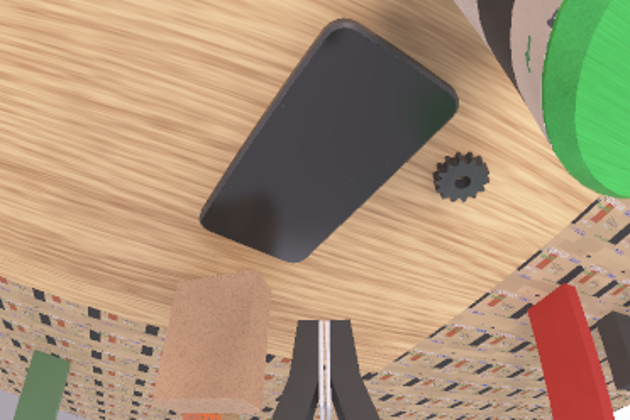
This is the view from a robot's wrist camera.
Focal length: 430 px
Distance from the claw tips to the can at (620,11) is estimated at 11.1 centimetres.
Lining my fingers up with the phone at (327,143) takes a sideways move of 0.4 centimetres right.
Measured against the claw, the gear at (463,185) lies right.
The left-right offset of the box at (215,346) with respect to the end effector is 6.6 centimetres left.
